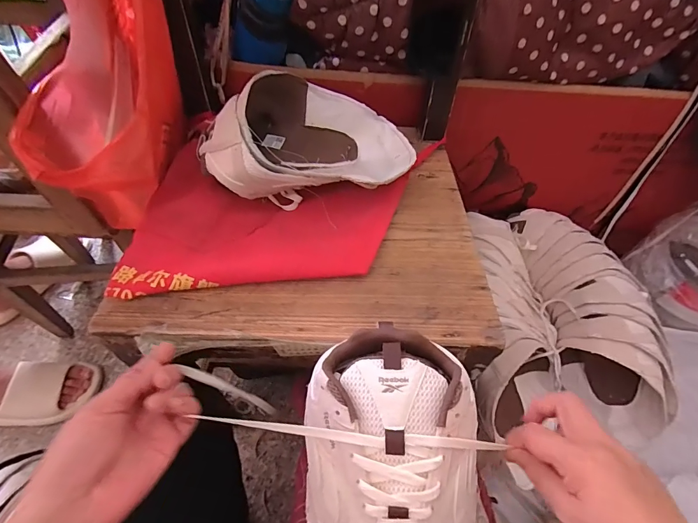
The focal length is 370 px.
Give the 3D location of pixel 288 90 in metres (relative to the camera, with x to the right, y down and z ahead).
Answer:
(-0.084, -0.237, 0.512)

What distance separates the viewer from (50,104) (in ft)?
1.261

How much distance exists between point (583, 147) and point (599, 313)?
0.288 meters

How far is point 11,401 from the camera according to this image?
0.709 m

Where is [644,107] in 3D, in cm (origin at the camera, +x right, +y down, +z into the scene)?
(47.4, -24.8, 59.4)

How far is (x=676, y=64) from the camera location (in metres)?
0.587

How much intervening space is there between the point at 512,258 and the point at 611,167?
26.1cm

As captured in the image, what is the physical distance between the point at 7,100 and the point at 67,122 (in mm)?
49

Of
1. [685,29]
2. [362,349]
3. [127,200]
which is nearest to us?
[362,349]

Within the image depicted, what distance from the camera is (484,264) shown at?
639 millimetres

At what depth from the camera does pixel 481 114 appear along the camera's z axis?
59.1 centimetres

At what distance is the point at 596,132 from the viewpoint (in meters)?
0.623

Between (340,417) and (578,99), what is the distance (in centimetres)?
60.1

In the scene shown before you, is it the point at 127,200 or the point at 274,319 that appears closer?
the point at 274,319

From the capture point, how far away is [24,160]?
1.121 feet

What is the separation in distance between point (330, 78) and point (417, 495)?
522 mm

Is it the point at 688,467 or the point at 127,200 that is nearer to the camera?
the point at 127,200

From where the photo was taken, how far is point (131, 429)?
0.287 meters

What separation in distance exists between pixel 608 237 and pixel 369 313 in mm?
687

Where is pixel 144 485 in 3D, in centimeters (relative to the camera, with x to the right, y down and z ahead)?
(-15.6, 17.1, 28.2)

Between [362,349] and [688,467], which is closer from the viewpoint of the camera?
[362,349]

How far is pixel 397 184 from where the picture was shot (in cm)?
49.3

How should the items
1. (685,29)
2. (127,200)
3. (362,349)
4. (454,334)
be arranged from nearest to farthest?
(362,349)
(454,334)
(127,200)
(685,29)
